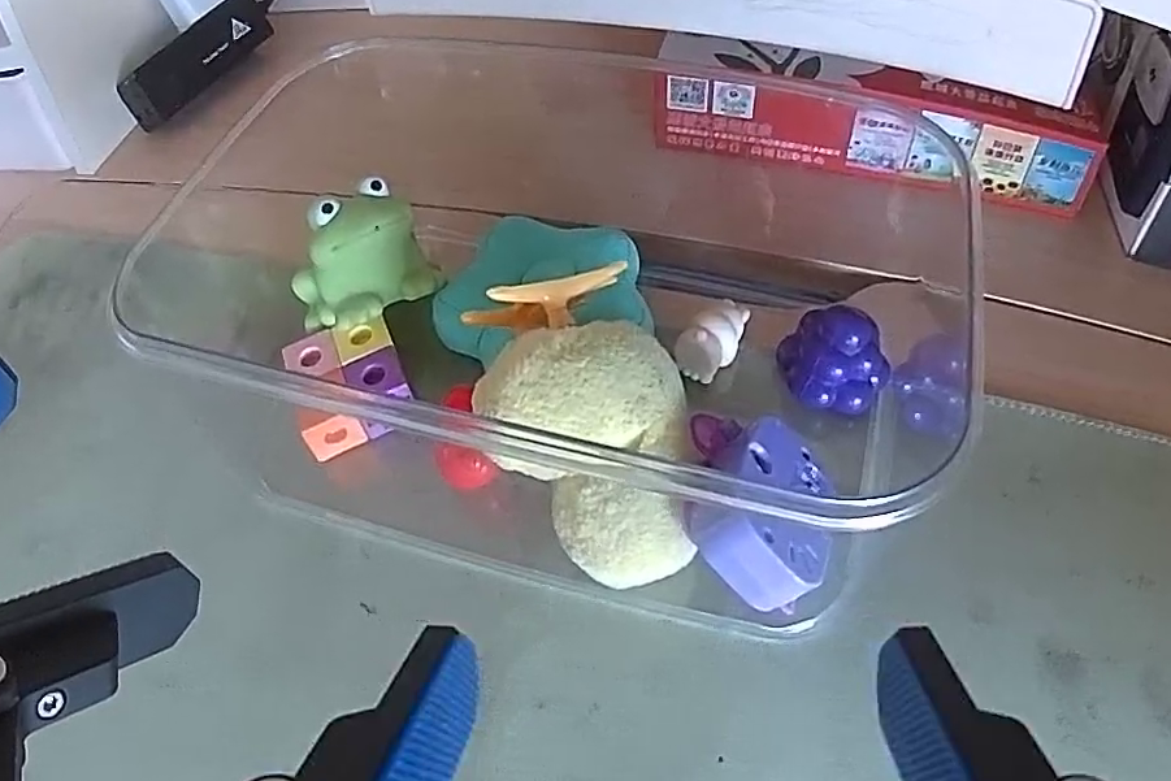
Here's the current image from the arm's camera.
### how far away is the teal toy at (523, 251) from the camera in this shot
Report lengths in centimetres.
It's about 28.5 centimetres away.

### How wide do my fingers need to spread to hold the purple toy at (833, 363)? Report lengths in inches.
Approximately 1.3 inches.

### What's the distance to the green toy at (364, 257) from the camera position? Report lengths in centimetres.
About 25.3 centimetres from the camera.

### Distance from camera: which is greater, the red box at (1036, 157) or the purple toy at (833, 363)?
Looks like the red box.

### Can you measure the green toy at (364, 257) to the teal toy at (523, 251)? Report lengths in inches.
Roughly 2.3 inches.

